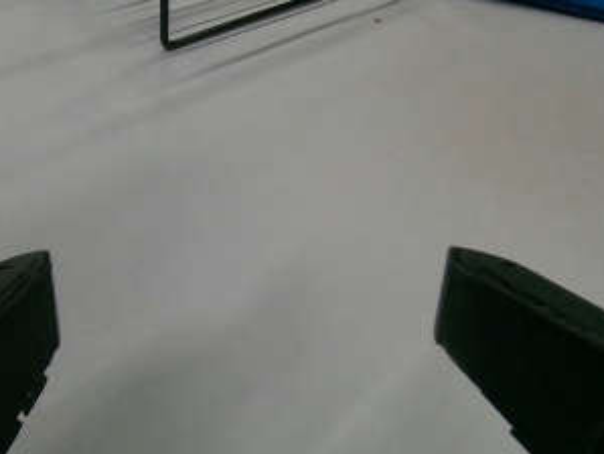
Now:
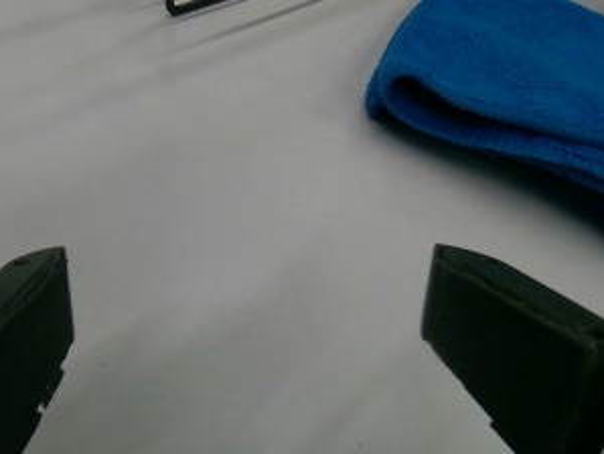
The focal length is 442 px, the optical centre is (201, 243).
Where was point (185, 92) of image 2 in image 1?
[180, 123]
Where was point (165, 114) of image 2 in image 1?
[160, 145]
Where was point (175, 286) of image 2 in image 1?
[171, 312]
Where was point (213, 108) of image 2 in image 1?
[207, 138]
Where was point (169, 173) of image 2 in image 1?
[164, 202]
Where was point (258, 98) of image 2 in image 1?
[250, 128]
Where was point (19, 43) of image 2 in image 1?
[21, 79]
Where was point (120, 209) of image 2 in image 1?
[118, 238]
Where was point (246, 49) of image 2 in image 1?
[238, 81]
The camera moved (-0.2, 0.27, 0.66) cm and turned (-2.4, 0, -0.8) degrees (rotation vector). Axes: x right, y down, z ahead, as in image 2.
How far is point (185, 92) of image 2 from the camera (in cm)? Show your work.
Same point in image 1: (180, 123)
Lens distortion: small
Corrected for the turn = (180, 123) rotated by (2.4, 0, 0.8) degrees = (182, 103)
Disparity in y = 103 - 92 = 11 px
Pixels from centre = 103 - 243 = -140 px
Depth = (focal length * move down - pixels from centre * move ahead) / disparity = (442 * 0.27 - (-140) * 0.66) / 11 = (119.34 - (-92.4)) / 11 = 211.74 / 11 = 19.2 cm
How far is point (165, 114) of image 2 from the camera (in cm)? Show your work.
Same point in image 1: (160, 145)
Lens distortion: small
Corrected for the turn = (160, 145) rotated by (2.4, 0, 0.8) degrees = (161, 125)
Disparity in y = 125 - 114 = 11 px
Pixels from centre = 125 - 243 = -118 px
Depth = (focal length * move down - pixels from centre * move ahead) / disparity = (442 * 0.27 - (-118) * 0.66) / 11 = (119.34 - (-77.88)) / 11 = 197.22 / 11 = 17.9 cm
